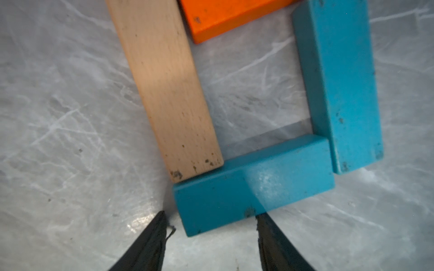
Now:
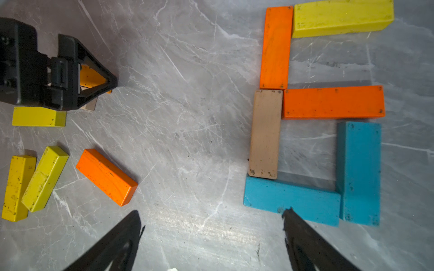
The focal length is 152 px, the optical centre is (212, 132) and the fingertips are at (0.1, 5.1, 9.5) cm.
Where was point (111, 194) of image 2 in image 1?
out of view
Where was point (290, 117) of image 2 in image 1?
[207, 31]
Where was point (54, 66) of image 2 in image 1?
out of view
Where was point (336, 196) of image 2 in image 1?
[322, 144]
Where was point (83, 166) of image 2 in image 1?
out of view
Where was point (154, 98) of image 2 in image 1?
out of view
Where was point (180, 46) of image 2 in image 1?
out of view
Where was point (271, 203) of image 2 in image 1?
[231, 210]
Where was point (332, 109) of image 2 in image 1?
out of view
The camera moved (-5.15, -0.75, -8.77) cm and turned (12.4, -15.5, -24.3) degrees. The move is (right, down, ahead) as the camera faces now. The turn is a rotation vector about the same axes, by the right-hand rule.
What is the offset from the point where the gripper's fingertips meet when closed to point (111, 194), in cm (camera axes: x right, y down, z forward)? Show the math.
In image 1: out of view, so can't triangulate
Estimated depth ≈ 20.0 cm
Right of the camera ≈ -13.3 cm
Down from the camera ≈ 7.6 cm
Offset = (right, down, depth) - fingertips = (-13.3, 7.6, 20.0) - (0.1, 5.1, 9.5) = (-13.4, 2.5, 10.5) cm
Between the fingers? no
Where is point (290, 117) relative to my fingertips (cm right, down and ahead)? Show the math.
In image 1: (207, 31)
Lens distortion: small
Corrected for the turn = (207, 31) rotated by (-12.4, 15.5, 24.3) degrees = (280, 83)
Disparity in y = 83 - 117 = -34 px
Pixels from centre = 83 - 132 = -49 px
Depth = (focal length * move down - pixels from centre * move ahead) / disparity = (152 * (-0.75) - (-49) * (-8.77)) / (-34) = (-114 - 429.73) / (-34) = -543.73 / (-34) = 16.0 cm
Right of the camera = (x - centre x) * depth / focal length = (290 - 212) * 16.0 / 152 = 8.2 cm
Down from the camera = (y - centre y) * depth / focal length = (117 - 132) * 16.0 / 152 = -1.6 cm
Offset = (right, down, depth) - fingertips = (8.2, -1.6, 16.0) - (0.1, 5.1, 9.5) = (8.1, -6.7, 6.5) cm
Between the fingers? no
